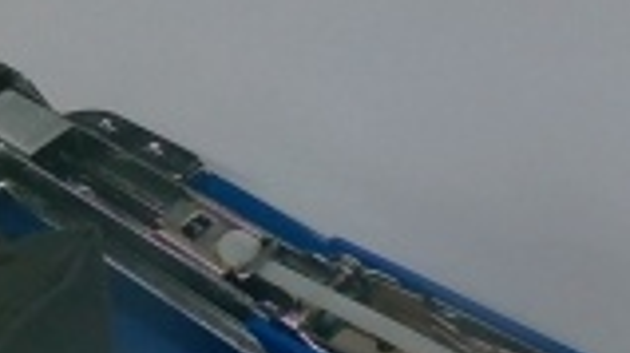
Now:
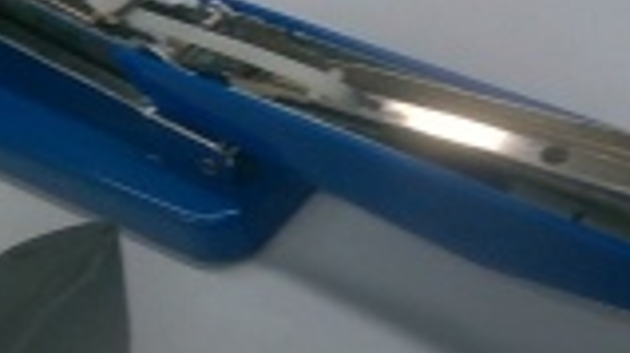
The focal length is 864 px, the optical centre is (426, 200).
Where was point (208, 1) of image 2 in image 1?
[339, 255]
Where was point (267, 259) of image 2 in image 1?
out of view
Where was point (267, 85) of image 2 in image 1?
out of view
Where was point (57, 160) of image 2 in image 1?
out of view
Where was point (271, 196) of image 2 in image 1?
out of view
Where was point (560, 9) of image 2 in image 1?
out of view
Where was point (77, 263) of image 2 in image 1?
on the gripper
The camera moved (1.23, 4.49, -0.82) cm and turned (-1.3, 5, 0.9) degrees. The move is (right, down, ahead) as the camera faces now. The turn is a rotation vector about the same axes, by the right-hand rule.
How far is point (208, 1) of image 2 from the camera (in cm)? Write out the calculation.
Same point in image 1: (339, 255)
Lens distortion: small
Without the rotation = (339, 255) rotated by (1.3, -5, -0.9) degrees = (263, 238)
Parallax in y = 238 - 1 = 237 px
Pixels from centre = 238 - 200 = 38 px
Depth = (focal length * move down - pixels from centre * move ahead) / parallax = (864 * 4.49 - 38 * (-0.82)) / 237 = (3879.36 - (-31.16)) / 237 = 3910.52 / 237 = 16.5 cm
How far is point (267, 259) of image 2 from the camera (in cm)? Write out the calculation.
Same point in image 1: out of view, so can't triangulate
Depth ~ 16.3 cm
